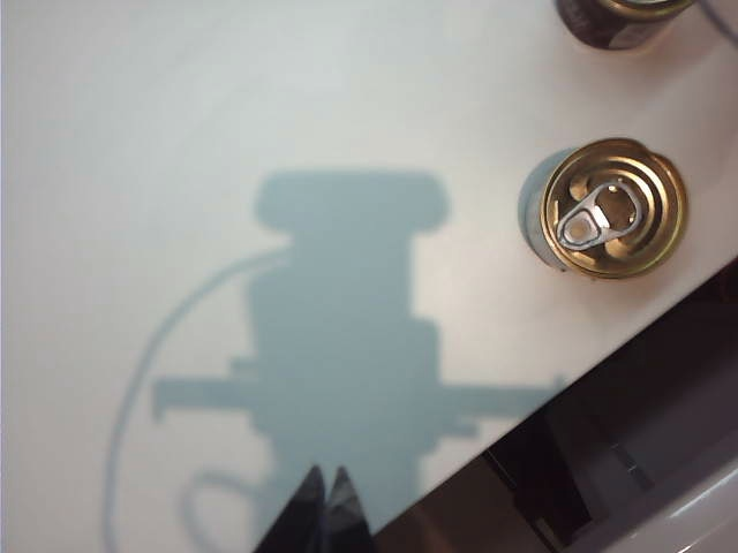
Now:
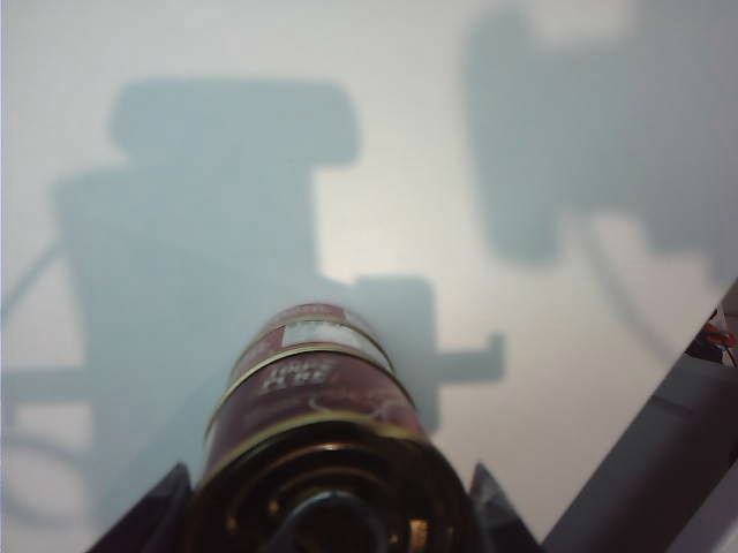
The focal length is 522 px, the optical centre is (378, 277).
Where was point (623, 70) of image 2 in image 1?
out of view
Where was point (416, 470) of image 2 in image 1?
moved
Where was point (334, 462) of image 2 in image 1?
moved
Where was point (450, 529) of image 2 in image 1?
on the gripper
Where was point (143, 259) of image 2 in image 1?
out of view
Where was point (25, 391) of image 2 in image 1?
out of view
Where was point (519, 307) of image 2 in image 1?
out of view
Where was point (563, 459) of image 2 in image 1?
out of view
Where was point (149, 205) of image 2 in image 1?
out of view
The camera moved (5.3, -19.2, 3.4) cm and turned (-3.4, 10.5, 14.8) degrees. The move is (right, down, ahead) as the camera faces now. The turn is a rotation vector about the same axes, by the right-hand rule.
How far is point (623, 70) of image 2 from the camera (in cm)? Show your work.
Match in image 1: out of view, so can't triangulate
Depth by eye ≈ 20.1 cm
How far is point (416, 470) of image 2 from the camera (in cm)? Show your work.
Match in image 1: it moved, so can't triangulate
Depth by eye ≈ 10.0 cm
